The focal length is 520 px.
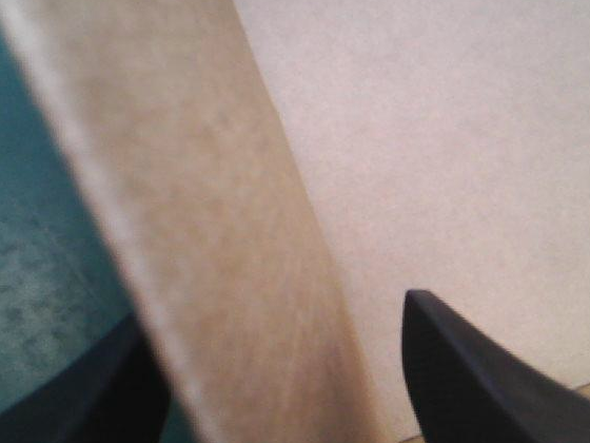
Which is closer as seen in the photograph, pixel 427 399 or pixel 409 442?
pixel 427 399

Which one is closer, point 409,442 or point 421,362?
point 421,362

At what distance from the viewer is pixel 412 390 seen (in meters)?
0.116

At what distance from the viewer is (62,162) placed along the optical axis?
0.489 ft

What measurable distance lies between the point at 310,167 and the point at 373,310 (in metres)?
0.054

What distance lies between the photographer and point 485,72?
0.159m

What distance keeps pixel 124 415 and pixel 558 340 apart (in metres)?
0.158

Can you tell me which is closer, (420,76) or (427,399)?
(427,399)

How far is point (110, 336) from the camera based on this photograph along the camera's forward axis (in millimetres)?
97

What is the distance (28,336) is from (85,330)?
1.7cm

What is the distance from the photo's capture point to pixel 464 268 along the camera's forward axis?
0.178 metres

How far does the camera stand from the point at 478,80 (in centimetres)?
16.0

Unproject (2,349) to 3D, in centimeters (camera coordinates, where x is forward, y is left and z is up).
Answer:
(16.2, 9.0, -3.9)

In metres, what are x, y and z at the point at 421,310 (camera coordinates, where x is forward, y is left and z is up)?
(0.106, -0.025, -0.018)

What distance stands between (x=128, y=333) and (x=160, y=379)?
0.016 meters

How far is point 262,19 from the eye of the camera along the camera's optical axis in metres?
0.146

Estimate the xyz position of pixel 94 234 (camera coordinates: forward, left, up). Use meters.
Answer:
(0.156, 0.060, -0.004)

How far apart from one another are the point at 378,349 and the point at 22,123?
5.20 inches

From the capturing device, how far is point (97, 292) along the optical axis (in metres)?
0.162

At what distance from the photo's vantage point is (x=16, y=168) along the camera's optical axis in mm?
147

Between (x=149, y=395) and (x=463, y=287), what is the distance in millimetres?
115
